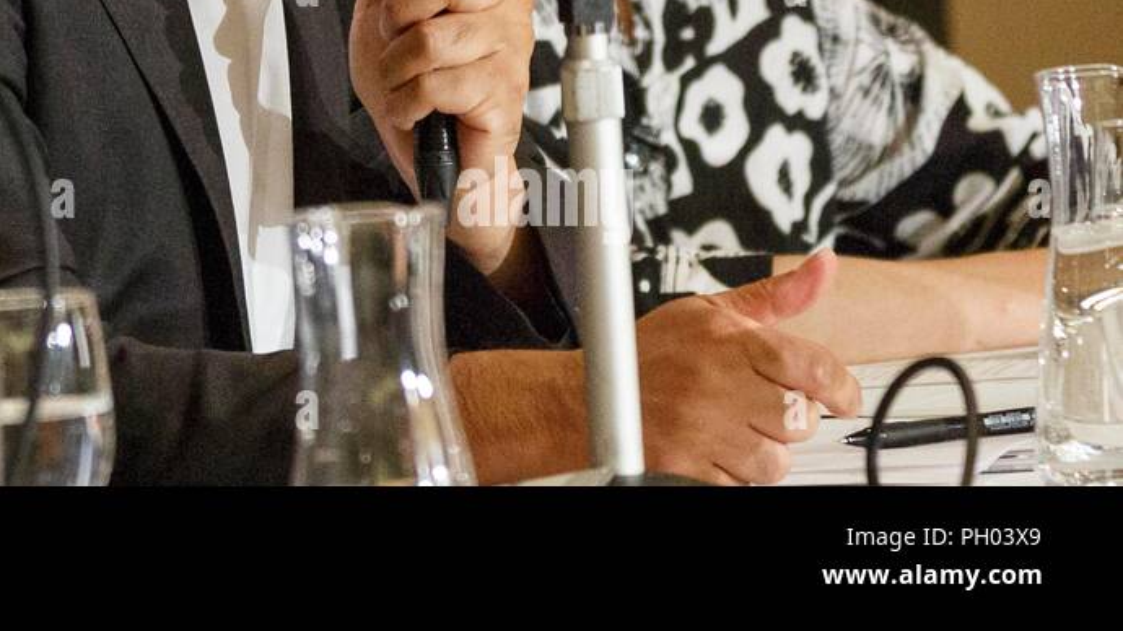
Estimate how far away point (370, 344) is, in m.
4.43
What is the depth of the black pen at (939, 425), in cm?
470.7
